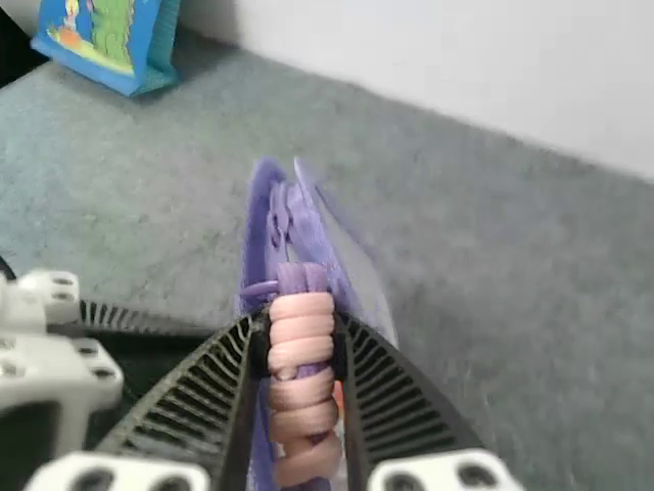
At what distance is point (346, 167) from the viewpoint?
1.620 feet

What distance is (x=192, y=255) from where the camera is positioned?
42.8 cm

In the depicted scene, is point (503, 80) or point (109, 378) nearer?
point (109, 378)

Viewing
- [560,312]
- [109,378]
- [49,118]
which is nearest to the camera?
[109,378]

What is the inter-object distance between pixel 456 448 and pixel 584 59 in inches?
17.21

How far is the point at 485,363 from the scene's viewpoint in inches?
13.39

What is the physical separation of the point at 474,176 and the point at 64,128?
0.50 m

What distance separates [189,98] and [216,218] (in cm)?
23.4

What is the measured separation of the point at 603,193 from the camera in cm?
44.1

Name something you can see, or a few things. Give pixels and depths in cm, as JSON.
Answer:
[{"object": "pale wall", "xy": [460, 61], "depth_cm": 47.2}, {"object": "pink coil", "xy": [301, 373], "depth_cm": 11.9}, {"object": "blue bag", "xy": [107, 35], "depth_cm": 58.6}]

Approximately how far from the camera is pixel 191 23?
0.65 meters

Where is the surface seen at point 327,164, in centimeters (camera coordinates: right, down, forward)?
(-1.0, -8.9, 49.9)

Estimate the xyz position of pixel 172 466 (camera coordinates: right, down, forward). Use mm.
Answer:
(-26, 35, 73)

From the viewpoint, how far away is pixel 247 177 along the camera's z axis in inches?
19.42

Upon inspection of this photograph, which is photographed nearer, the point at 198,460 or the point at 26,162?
the point at 198,460

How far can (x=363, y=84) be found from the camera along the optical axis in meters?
0.56

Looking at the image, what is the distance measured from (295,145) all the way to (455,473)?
1.575ft

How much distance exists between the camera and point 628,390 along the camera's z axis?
1.050 feet
